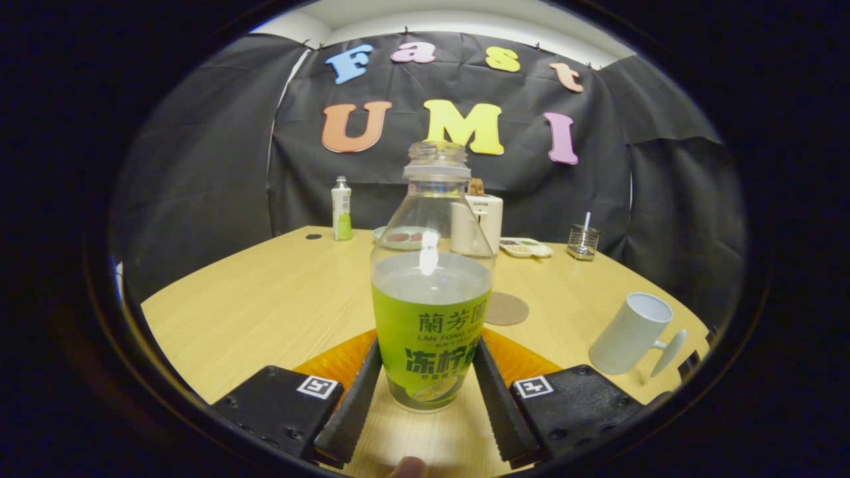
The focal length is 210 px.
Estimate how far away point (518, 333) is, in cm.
22.5
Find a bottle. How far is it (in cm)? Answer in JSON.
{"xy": [432, 269], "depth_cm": 8.8}
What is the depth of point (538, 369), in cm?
7.9
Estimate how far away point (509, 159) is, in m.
0.75
